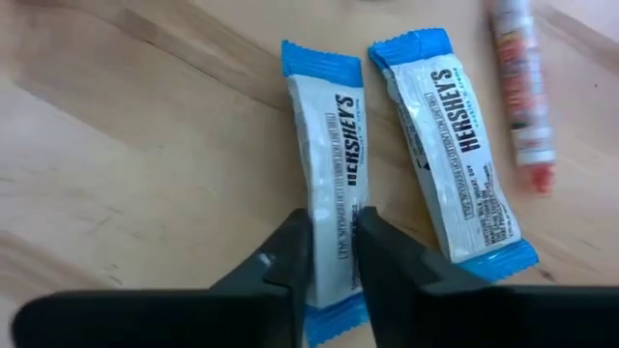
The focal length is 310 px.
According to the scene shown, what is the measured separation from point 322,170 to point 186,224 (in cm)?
4.4

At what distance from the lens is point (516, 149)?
0.095m

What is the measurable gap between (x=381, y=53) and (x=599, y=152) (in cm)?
8.5

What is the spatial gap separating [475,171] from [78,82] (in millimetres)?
115

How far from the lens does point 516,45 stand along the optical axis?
0.096 metres

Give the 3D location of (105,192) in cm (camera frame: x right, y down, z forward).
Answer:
(-5.7, 0.6, 8.8)

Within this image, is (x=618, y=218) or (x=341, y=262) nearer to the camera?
(x=341, y=262)

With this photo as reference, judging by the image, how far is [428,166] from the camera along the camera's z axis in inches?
3.37

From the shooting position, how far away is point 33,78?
86 millimetres

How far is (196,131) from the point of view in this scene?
0.092 meters

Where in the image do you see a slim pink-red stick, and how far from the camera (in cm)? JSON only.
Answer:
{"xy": [521, 88], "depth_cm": 9.5}

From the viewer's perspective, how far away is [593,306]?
35 millimetres

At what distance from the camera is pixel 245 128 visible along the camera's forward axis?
93 millimetres

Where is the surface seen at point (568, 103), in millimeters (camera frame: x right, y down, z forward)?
(89, -23, 107)

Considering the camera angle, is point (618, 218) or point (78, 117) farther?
point (618, 218)

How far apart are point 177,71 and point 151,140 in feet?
0.071

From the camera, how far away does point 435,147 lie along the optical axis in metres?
0.086

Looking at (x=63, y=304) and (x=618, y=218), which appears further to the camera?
(x=618, y=218)
